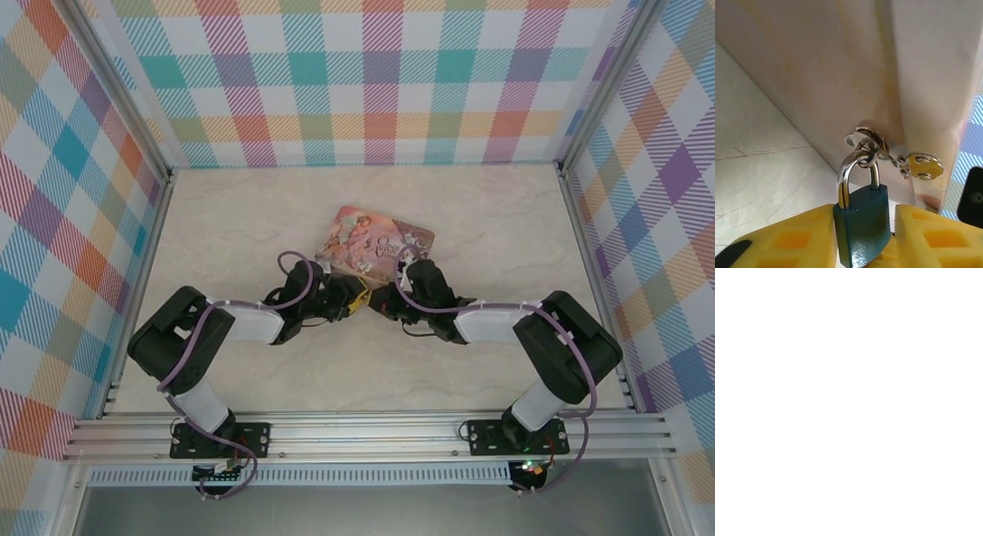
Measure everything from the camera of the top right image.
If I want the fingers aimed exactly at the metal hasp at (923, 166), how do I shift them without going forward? Right by 2.1 centimetres; up by 2.4 centimetres
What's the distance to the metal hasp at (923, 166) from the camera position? 8.3 centimetres
